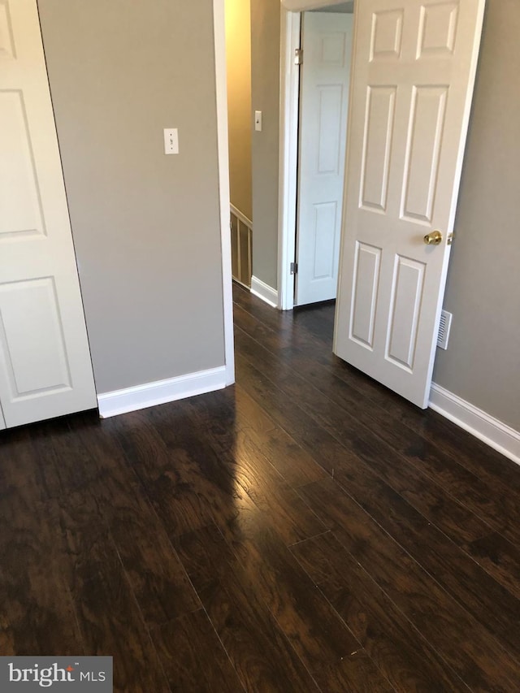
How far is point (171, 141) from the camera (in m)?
2.492
